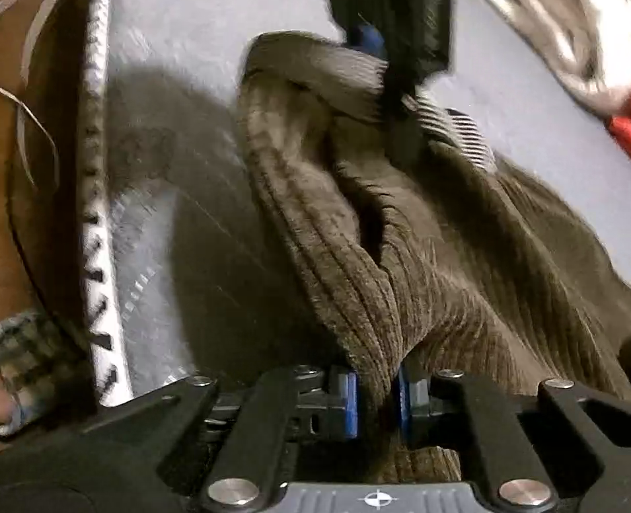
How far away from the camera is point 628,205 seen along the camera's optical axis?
63.5 centimetres

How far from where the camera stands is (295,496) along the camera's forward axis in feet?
0.196

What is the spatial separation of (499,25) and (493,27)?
7.2 cm

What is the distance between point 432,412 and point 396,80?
143 mm

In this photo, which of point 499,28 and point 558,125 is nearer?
point 558,125

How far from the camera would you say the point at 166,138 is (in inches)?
11.01

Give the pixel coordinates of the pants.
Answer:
(485, 266)

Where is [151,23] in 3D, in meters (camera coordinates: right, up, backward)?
(-0.140, 0.186, -0.357)

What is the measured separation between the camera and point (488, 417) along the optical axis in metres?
0.076

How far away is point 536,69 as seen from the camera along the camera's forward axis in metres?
0.900

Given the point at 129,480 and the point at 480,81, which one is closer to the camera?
the point at 129,480

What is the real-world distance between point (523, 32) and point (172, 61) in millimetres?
1018

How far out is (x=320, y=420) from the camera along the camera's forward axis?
0.095m

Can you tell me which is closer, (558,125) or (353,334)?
(353,334)

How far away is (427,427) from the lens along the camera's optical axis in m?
0.091

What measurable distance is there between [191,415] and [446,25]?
170 mm

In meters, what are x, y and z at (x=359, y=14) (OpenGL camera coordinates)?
(0.017, 0.106, -0.198)

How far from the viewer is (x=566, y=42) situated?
0.922 meters
